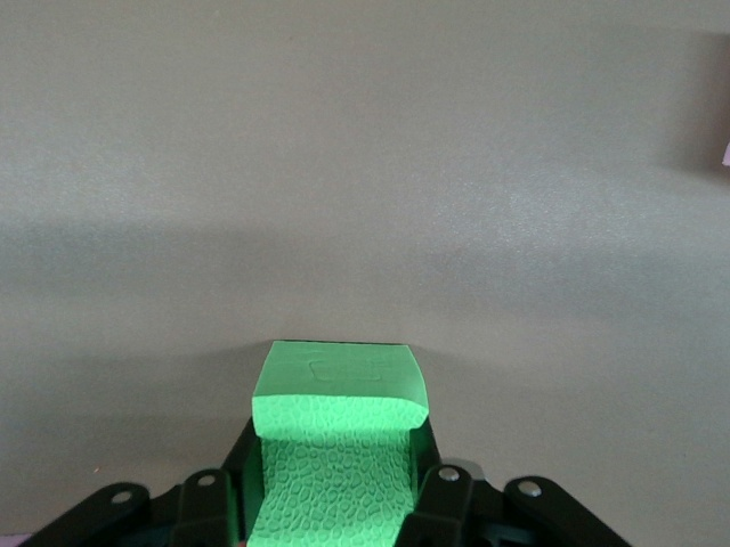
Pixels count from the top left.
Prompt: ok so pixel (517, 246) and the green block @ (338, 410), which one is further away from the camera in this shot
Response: That would be pixel (517, 246).

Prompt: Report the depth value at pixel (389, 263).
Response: Close to 7.9 inches.

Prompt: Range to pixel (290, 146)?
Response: I'd say 7.6 inches.

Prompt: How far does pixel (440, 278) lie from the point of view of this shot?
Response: Around 8.0 inches.

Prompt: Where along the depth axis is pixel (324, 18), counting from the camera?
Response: Maybe 7.5 inches.

